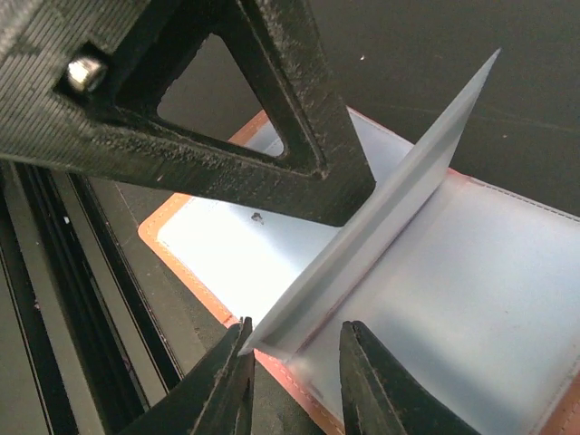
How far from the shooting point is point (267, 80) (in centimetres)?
7.6

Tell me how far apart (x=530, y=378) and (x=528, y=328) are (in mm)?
15

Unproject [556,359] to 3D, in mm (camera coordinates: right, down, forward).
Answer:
(82, 43, 106)

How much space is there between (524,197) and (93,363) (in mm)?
178

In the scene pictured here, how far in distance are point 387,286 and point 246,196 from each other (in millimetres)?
72

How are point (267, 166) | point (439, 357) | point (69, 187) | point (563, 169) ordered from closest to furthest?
1. point (267, 166)
2. point (439, 357)
3. point (563, 169)
4. point (69, 187)

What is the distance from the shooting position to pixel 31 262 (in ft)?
0.524

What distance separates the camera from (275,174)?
7.8 cm

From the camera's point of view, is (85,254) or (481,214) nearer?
(481,214)

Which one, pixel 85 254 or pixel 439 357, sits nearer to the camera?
pixel 439 357

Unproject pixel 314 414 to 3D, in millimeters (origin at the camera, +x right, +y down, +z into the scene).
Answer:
(9, 64, 115)

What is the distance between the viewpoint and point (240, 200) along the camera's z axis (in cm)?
7.7

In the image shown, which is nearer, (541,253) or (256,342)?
(256,342)

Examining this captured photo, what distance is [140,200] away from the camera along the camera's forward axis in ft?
0.548

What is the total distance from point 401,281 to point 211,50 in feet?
0.540

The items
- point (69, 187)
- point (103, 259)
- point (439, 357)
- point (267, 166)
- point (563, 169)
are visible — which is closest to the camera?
point (267, 166)

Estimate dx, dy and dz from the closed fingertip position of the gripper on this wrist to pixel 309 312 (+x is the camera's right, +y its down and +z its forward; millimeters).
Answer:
(4, -5, 10)

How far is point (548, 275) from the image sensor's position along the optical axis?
0.116m

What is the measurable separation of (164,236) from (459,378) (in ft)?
0.399

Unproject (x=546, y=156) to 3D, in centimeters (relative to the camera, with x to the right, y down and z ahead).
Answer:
(10.4, -2.5, 14.0)

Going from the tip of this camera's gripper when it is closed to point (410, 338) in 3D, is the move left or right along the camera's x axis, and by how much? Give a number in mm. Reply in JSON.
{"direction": "right", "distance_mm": 38}

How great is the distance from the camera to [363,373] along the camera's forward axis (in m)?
0.071

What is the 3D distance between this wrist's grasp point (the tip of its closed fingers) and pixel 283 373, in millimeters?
34

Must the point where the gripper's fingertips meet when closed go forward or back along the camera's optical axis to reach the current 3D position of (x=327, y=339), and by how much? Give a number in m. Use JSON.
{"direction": "forward", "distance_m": 0.028}

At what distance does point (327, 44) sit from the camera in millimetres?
188

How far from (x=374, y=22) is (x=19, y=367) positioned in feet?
0.756

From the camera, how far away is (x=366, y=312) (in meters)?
0.123
